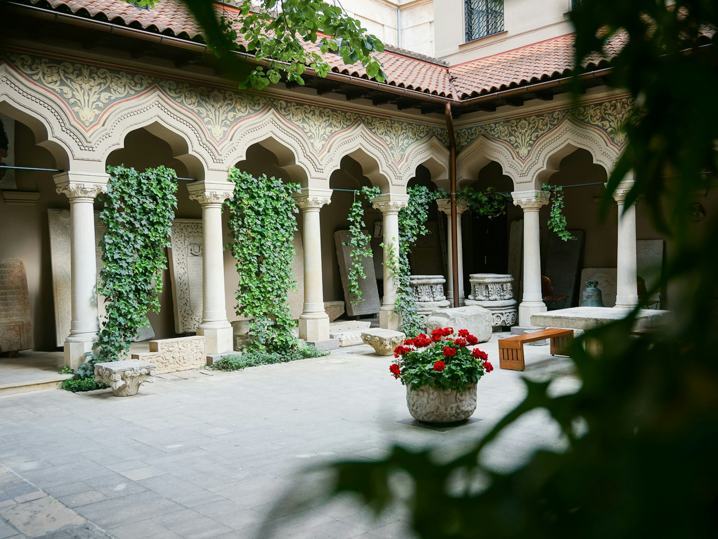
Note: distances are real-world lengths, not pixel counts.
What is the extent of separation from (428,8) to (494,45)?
1218cm

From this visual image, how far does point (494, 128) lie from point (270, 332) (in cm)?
625

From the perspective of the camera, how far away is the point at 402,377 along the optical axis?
6.03 m

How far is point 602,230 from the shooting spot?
14.1 meters

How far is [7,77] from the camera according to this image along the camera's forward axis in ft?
26.4

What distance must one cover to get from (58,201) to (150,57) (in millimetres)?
3586

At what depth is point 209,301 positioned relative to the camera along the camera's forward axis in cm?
1016

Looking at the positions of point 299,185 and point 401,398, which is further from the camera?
point 299,185

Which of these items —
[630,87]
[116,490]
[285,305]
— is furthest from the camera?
[285,305]

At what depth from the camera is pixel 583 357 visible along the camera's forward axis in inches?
14.0

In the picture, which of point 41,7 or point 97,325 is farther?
point 97,325

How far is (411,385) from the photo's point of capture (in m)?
5.96

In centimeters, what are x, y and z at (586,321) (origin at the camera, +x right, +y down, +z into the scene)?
(311, 70, 859)

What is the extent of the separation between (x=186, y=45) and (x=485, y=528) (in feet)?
30.2

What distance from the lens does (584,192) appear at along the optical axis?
15047 millimetres

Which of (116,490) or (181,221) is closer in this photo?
(116,490)

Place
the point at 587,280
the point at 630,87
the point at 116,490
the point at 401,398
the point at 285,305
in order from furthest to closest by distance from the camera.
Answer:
the point at 587,280 → the point at 285,305 → the point at 401,398 → the point at 116,490 → the point at 630,87

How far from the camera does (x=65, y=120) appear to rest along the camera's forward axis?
27.9 feet

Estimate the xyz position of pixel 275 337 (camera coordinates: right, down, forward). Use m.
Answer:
(-1.39, 1.12, 10.44)

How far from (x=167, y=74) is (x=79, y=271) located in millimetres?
3183

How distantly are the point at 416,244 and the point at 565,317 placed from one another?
7.12 meters

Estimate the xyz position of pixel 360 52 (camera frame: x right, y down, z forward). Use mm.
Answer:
(10, -1790, 5184)

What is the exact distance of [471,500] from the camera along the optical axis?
38cm
